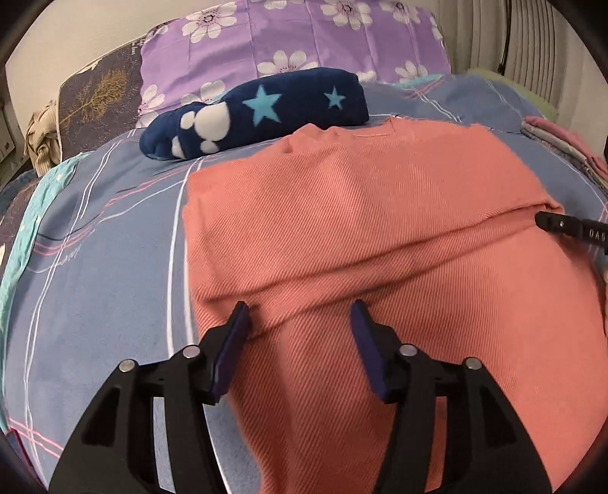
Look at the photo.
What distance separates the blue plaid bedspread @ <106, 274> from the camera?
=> I'd say 0.162m.
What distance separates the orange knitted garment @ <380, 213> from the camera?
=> I'd say 0.154m.
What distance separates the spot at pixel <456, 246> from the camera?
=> I'd say 0.135m.
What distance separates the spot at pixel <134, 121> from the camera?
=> I'd say 0.623m.
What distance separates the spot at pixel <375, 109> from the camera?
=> I'd say 0.469m.
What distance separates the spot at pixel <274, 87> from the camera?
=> I'd say 0.252m.
